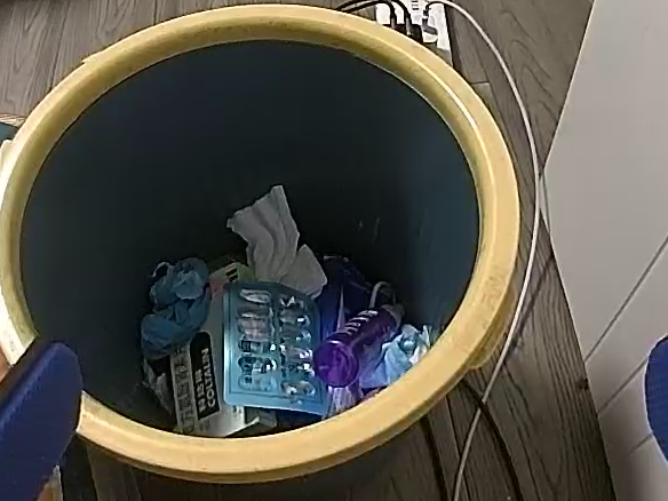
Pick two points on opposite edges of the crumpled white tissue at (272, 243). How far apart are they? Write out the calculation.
Real span ≈ 7.3 cm
Edges: (253, 203), (297, 294)
Apparent span = √((297 − 253)² + (294 − 203)²) = 101 px
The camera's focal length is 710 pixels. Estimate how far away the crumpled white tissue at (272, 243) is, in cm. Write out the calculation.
Distance from the camera = focal length × real span ÷ apparent span = 710 × 7.3 ÷ 101 = 51.3 cm
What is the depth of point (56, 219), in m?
0.358
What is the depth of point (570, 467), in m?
0.485
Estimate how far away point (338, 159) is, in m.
0.458
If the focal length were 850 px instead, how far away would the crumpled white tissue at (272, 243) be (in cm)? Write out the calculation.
Distance from the camera = focal length × real span ÷ apparent span = 850 × 7.3 ÷ 101 = 61.4 cm
